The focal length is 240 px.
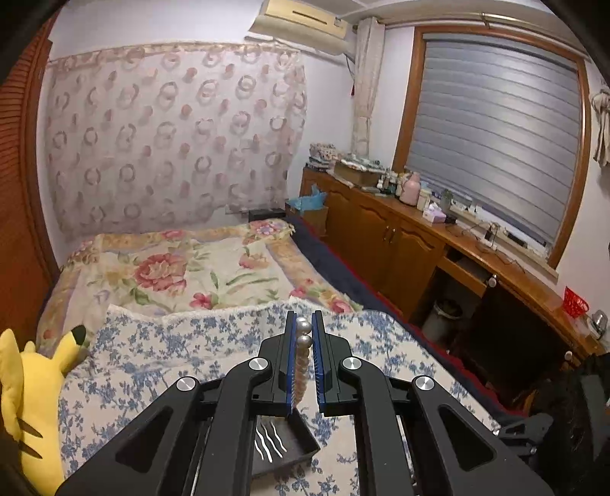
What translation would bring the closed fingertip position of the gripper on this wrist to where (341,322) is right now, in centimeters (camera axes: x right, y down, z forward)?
(7.6, 9.4, 33.7)

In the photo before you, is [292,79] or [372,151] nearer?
[292,79]

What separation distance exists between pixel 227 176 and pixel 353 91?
5.060ft

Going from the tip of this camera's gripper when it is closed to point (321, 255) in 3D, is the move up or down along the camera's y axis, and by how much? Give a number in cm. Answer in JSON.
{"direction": "up", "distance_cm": 5.7}

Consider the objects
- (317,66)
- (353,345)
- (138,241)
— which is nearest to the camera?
(353,345)

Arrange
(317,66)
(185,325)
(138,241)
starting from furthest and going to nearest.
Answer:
(317,66)
(138,241)
(185,325)

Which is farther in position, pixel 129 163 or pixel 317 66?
pixel 317 66

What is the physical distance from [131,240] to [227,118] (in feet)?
4.010

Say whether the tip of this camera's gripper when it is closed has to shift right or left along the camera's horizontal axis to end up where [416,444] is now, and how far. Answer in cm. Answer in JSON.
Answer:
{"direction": "right", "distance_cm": 3.4}

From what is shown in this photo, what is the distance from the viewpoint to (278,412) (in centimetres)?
6.7

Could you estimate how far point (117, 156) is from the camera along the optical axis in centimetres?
123.0

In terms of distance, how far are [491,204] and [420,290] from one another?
2.744 feet

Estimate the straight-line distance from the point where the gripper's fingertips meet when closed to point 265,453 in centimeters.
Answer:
23.1

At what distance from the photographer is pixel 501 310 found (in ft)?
1.887

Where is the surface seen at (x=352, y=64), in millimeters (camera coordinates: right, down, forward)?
(493, -2025, 1772)

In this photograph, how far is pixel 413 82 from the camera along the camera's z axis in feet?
4.553

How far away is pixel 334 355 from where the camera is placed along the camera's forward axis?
0.088 m

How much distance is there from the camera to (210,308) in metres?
0.796

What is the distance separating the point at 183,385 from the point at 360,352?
0.393m

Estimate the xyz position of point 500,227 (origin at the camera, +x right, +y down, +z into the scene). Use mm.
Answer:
(1321, -217, 1166)

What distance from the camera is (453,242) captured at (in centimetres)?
112.0

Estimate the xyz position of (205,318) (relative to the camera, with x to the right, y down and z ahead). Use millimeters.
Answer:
(-335, 197, 728)

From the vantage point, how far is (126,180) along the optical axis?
4.499ft

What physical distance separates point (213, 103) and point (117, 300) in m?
1.586

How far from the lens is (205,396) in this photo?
2.57 inches

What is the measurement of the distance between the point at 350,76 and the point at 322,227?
1652 mm

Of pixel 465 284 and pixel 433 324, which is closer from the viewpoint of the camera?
pixel 465 284
